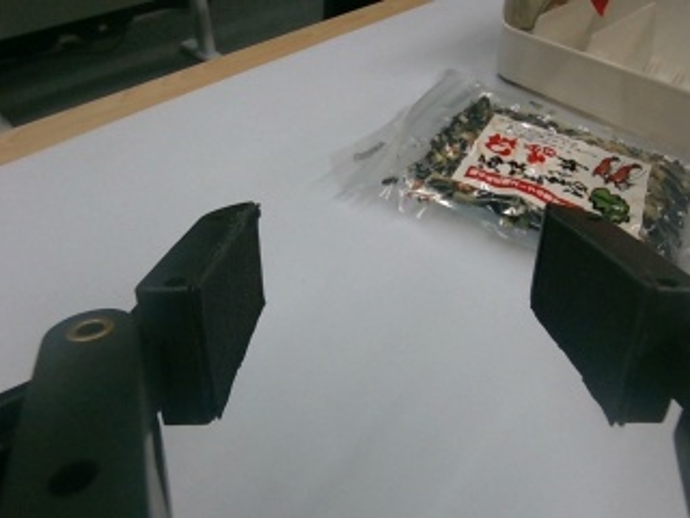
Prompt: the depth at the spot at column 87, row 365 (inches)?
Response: 2.6 in

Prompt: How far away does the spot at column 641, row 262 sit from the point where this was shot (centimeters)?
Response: 7.8 cm

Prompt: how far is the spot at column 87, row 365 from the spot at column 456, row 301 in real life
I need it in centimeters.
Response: 21.4 cm

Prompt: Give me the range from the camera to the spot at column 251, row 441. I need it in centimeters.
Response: 20.4 cm

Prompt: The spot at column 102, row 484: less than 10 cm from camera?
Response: Yes

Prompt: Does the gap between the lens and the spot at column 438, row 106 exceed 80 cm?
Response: No

